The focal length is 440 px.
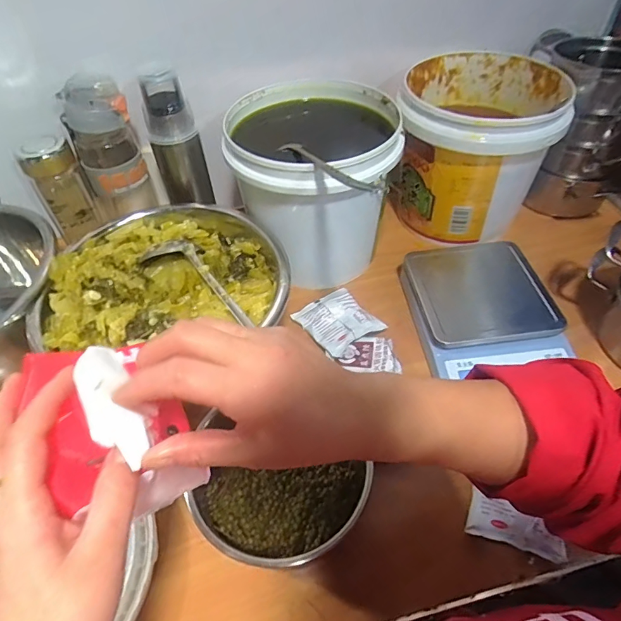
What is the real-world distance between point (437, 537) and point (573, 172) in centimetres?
53.7

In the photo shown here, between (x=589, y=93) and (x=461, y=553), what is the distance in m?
0.61

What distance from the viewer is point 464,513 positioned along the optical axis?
39.8 cm

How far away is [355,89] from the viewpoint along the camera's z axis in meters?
0.57

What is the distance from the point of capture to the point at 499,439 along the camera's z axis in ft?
0.84

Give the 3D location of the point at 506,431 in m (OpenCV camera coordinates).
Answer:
(0.115, 0.071, 0.258)

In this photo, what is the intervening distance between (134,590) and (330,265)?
1.297 feet

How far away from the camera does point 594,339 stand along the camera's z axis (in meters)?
0.53

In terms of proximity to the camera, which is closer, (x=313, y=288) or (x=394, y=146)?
(x=394, y=146)

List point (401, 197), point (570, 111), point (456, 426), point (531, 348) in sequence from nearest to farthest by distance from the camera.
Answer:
point (456, 426) → point (531, 348) → point (570, 111) → point (401, 197)

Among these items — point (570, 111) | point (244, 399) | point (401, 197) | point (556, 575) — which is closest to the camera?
point (244, 399)

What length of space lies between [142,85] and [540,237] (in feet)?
2.02

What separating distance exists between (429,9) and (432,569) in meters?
0.76

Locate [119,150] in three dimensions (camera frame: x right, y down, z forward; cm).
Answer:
(-25.2, -21.2, 57.1)

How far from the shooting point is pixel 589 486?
0.26 metres

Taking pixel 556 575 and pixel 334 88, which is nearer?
pixel 556 575

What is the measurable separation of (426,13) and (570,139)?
30.2 cm

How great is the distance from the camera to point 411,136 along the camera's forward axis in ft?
1.87

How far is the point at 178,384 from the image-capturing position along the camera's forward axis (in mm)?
197

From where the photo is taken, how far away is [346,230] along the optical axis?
0.54m

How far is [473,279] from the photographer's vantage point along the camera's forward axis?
2.001ft

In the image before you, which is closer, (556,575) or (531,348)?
(556,575)

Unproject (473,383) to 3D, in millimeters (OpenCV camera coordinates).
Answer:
(107, 47, 286)
